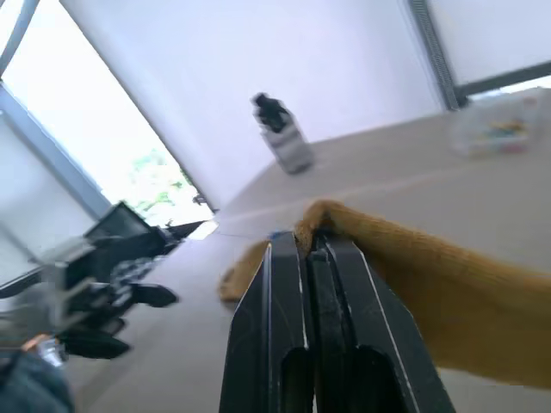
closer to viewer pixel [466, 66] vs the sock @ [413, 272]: The sock @ [413, 272].
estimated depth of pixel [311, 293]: 7.1 cm.
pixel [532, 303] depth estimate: 8.7 cm.
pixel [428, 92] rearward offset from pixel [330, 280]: 74.1 cm.
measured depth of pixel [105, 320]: 38.1 cm.
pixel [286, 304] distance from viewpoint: 6.5 cm.
